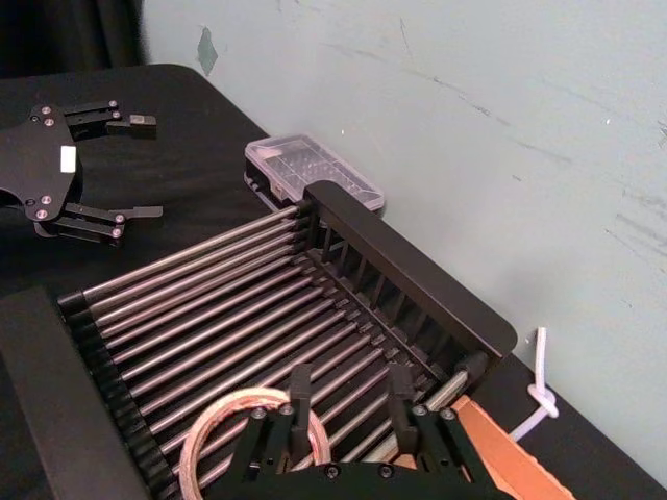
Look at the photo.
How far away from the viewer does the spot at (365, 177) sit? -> 46 centimeters.
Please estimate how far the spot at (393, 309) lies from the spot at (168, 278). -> 18 centimeters.
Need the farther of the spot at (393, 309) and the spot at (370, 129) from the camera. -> The spot at (370, 129).
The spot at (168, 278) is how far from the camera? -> 31 centimeters.
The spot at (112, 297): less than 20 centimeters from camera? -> Nope.
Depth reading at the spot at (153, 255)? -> 40 centimeters.
